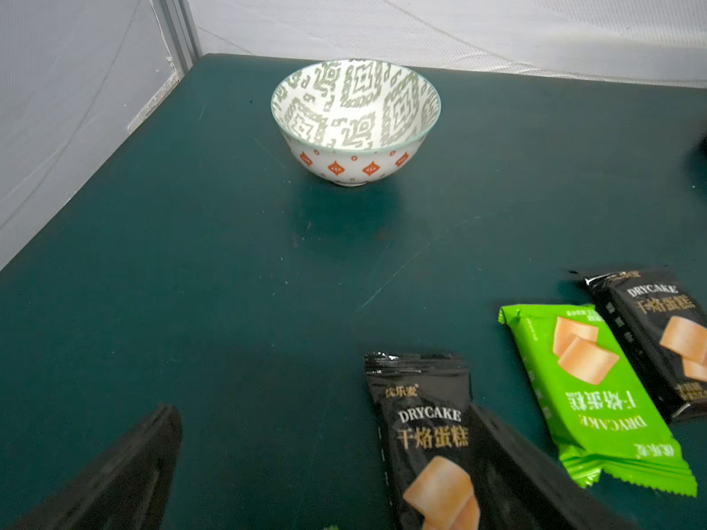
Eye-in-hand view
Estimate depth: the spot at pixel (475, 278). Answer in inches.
7.7 inches
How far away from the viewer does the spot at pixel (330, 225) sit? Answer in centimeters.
21.3 centimeters
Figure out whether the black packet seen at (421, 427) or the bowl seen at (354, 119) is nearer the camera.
the black packet
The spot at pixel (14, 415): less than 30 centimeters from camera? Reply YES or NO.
YES
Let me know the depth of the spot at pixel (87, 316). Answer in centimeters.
16.4 centimeters
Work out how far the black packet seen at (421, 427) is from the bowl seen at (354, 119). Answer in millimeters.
241 millimeters
